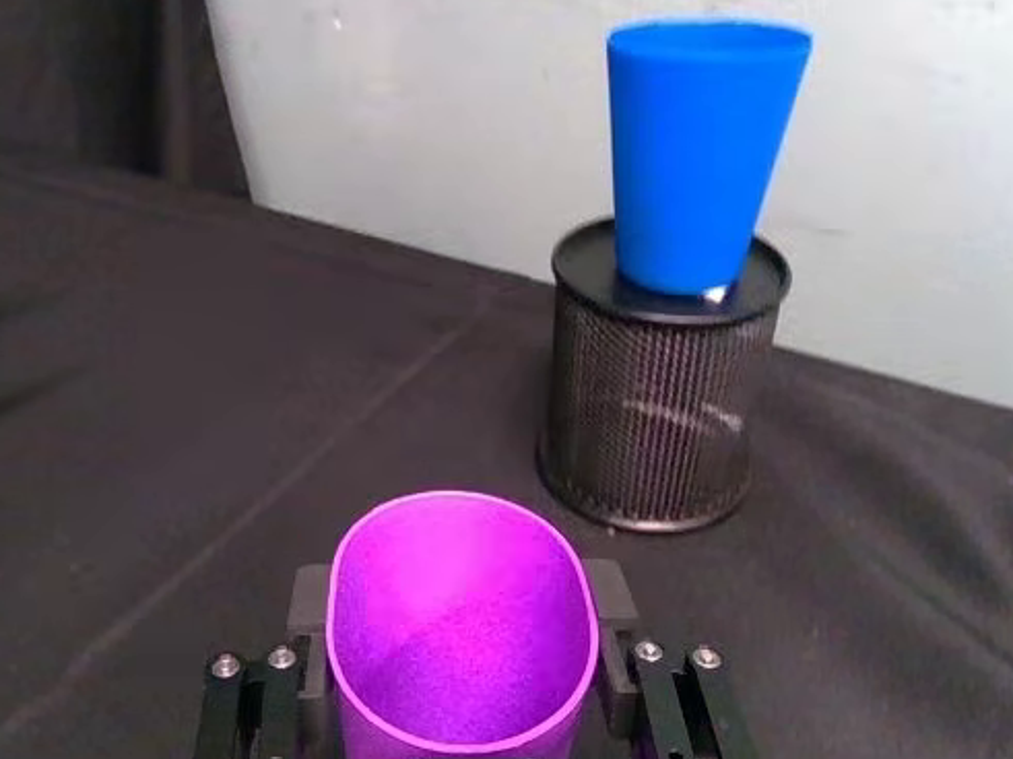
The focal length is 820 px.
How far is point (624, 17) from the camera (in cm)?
65.6
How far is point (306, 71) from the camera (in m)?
0.903
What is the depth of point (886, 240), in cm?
61.0
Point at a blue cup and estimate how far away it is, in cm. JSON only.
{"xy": [700, 89], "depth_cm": 23.7}
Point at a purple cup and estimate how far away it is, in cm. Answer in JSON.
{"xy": [463, 621], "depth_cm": 17.4}
